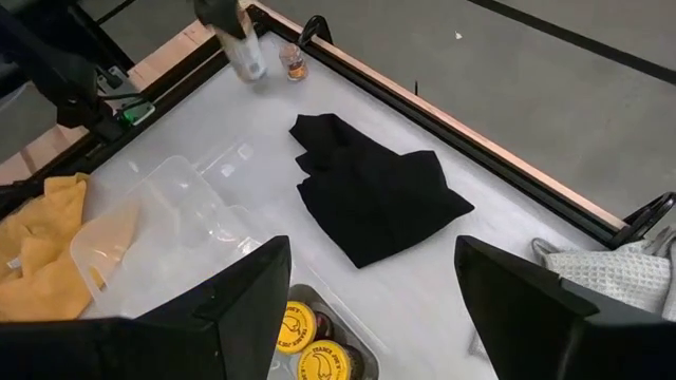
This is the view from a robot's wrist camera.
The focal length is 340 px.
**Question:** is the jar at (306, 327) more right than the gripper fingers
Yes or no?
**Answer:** No

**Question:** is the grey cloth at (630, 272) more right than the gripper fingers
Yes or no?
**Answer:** Yes

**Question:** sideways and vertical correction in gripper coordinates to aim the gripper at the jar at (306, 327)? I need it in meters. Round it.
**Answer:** Left by 0.05 meters, down by 0.19 meters

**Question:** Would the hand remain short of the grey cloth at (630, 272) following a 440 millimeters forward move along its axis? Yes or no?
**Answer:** No

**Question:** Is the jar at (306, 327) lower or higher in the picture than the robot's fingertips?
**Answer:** Lower

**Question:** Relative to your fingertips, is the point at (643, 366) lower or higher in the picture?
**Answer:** Lower

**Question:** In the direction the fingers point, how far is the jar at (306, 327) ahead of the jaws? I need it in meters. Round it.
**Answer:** 0.17 meters

